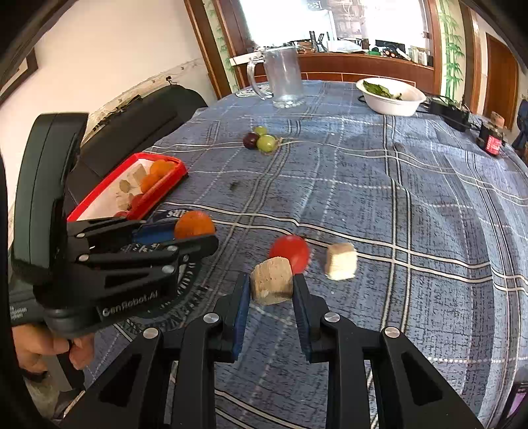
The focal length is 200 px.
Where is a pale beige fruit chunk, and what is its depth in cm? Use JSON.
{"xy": [272, 277], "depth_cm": 11.2}
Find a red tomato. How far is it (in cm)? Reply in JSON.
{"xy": [292, 247], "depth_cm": 14.5}
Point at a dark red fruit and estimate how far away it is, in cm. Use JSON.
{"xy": [250, 139], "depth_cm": 28.8}
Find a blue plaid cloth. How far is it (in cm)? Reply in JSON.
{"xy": [433, 213], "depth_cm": 15.6}
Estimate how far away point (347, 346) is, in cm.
6.0
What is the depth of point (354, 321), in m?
0.124
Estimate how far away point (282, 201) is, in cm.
21.3
